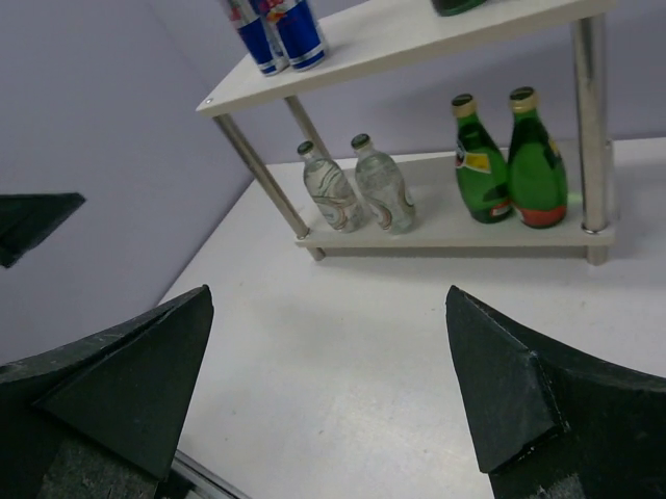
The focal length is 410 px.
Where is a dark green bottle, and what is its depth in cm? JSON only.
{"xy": [482, 174], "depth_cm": 51.5}
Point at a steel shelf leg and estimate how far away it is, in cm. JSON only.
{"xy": [588, 31], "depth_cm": 33.8}
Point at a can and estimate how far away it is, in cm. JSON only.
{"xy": [257, 33], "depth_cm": 48.8}
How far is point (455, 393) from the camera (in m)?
0.508
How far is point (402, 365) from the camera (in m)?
0.566
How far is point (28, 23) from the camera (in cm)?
71.7
